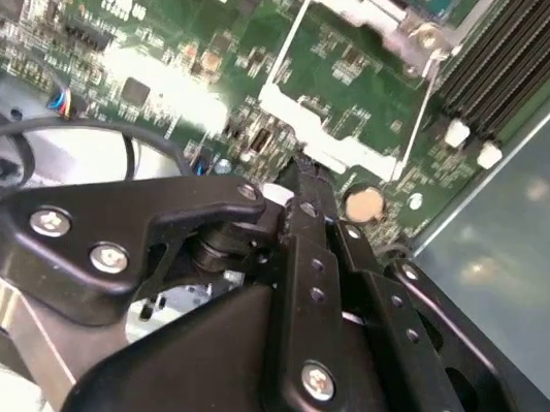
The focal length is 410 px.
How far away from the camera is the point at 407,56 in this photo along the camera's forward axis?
172mm

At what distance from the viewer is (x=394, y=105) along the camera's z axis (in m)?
0.188

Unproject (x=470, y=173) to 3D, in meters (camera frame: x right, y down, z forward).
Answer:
(0.099, -0.016, 0.206)

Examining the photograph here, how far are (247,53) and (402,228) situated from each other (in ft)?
0.401

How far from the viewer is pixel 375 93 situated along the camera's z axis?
185 mm

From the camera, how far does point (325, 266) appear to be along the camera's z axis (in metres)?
0.094

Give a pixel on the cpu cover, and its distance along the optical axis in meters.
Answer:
[366, 3], 0.159 meters

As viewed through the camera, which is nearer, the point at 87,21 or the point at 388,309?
the point at 388,309

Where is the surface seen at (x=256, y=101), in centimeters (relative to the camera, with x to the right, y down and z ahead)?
(-0.8, -4.7, 18.6)

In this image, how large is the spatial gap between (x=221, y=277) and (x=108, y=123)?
111mm

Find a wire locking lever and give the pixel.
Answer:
(290,37)

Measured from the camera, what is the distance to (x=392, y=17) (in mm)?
163

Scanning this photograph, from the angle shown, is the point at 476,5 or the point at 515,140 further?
the point at 515,140

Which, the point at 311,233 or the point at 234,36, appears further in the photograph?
the point at 234,36

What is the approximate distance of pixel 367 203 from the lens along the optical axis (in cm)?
20.8

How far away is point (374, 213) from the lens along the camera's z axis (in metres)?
0.212

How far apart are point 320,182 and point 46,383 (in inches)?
4.27

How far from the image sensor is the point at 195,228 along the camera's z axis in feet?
0.355
